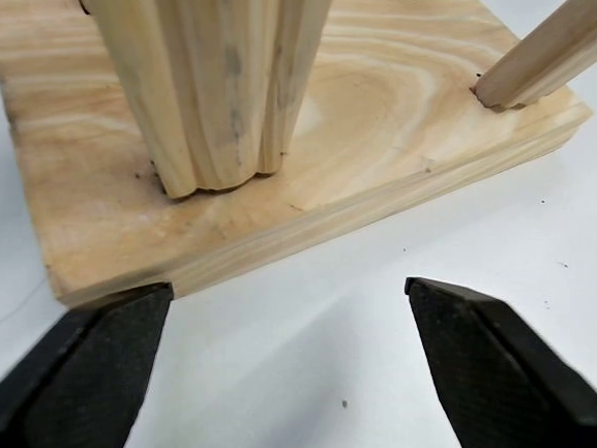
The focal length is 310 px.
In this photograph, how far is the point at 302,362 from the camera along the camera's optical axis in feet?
0.342

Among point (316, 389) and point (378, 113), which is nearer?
point (316, 389)

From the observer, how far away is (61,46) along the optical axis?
0.124 m

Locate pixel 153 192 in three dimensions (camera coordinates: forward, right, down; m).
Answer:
(0.099, -0.045, -0.009)

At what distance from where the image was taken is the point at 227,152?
0.088 meters

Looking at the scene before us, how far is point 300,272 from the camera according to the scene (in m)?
0.123

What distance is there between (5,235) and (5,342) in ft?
0.131

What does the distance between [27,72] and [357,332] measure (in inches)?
5.90

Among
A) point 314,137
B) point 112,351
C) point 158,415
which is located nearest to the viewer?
point 112,351

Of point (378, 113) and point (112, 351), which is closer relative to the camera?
point (112, 351)

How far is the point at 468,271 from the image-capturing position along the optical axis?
132 millimetres

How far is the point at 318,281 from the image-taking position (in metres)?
0.121

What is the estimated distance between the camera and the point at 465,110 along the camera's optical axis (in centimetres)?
14.7

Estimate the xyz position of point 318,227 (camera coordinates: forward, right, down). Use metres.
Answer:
(0.117, 0.007, 0.001)

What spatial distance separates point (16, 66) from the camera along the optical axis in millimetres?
116

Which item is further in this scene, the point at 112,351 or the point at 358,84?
the point at 358,84

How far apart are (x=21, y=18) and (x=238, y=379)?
6.41 inches

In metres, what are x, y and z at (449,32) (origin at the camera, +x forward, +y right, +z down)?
(0.179, 0.081, -0.102)

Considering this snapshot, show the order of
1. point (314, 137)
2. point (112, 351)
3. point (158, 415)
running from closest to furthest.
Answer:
point (112, 351) < point (158, 415) < point (314, 137)

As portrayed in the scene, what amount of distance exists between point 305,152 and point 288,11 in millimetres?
52

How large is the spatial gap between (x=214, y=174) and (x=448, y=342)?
7.8 cm

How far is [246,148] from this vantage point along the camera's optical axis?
0.297ft

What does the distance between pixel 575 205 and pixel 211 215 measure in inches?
7.07
